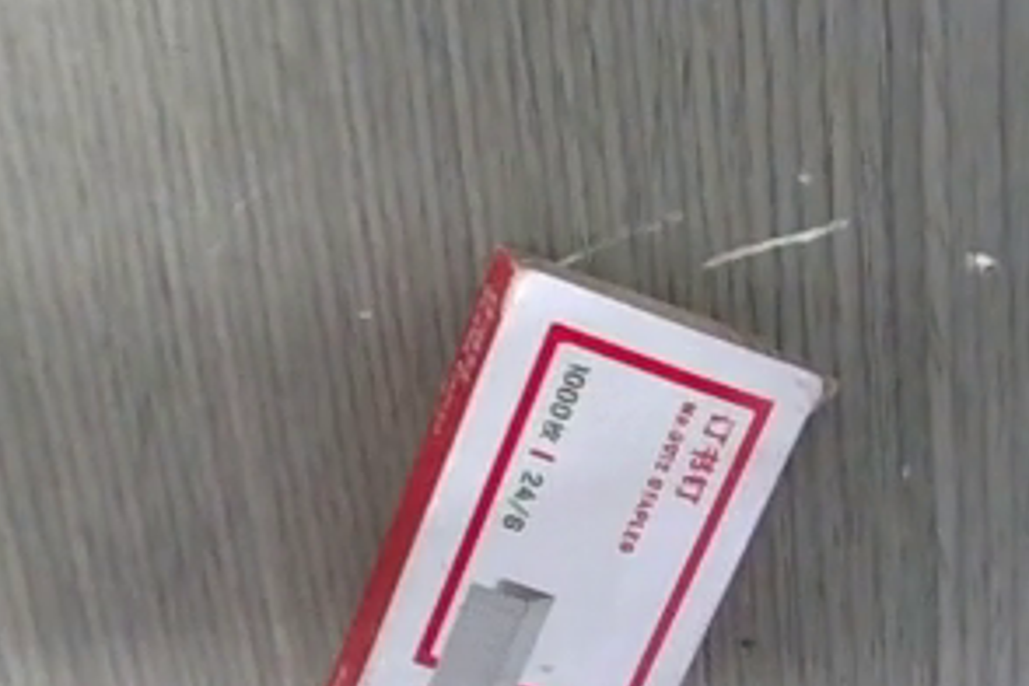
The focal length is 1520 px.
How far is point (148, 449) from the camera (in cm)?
18.6
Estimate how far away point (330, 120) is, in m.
0.17
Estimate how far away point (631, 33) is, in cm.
16.9
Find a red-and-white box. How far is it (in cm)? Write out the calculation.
Location: (565, 554)
Opposite edges: (397, 514), (702, 639)
Size in the image = √((702 − 397)² + (639 − 514)²) = 330 px
Real size ≈ 3.8 cm
Distance = focal length × real size ÷ size in the image = 1520 × 3.8 ÷ 330 = 17.5 cm
